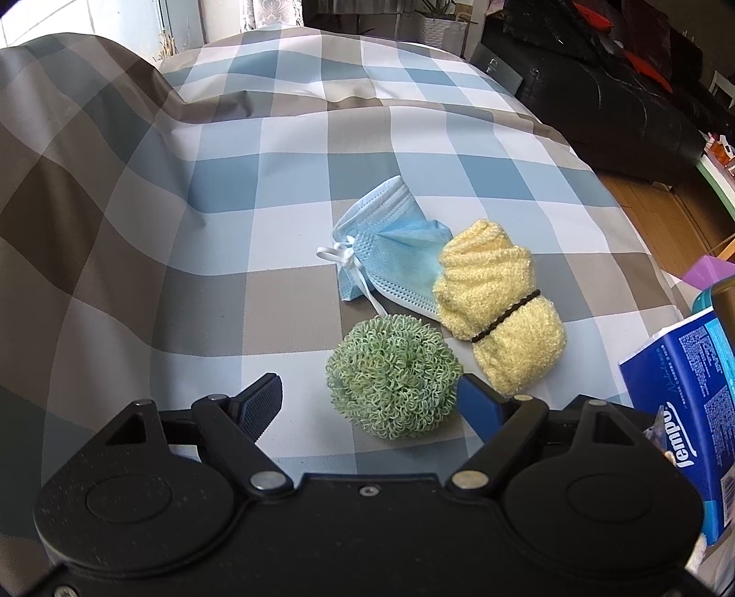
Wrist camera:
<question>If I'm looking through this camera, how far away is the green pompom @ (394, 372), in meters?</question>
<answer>about 0.15 meters</answer>
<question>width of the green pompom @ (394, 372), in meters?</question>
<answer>about 0.06 meters</answer>
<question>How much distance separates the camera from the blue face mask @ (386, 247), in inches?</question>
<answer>about 8 inches</answer>
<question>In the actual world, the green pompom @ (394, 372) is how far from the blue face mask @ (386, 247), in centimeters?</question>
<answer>about 8 centimeters</answer>
